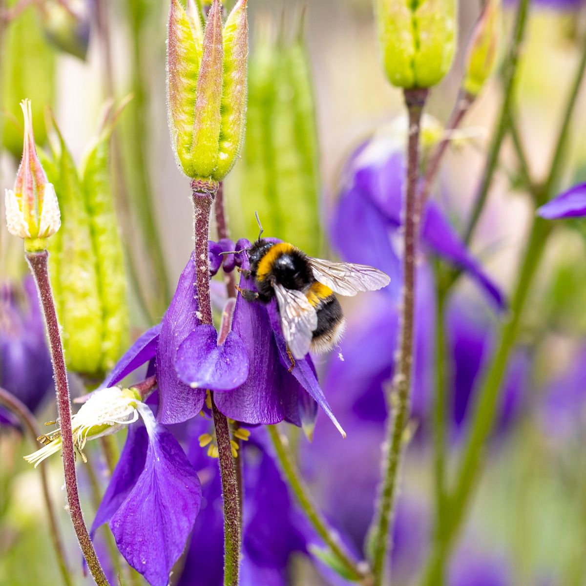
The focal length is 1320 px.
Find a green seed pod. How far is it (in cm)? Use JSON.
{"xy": [106, 248], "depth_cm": 17.6}
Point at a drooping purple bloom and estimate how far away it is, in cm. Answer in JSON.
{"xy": [269, 369], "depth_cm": 15.2}
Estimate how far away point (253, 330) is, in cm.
15.2
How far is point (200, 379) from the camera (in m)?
0.144
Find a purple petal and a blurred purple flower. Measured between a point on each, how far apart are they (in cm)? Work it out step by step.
Purple petal: pixel (167, 348), depth ≈ 15.1 cm
Blurred purple flower: pixel (383, 219), depth ≈ 21.8 cm
Difference across the image ≈ 3.5 cm
Depth difference = 21.8 - 15.1 = 6.7 cm
Total distance = √(difference across the image² + depth difference²) = √(3.5² + 6.7²) = 7.6 cm
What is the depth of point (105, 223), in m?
0.176
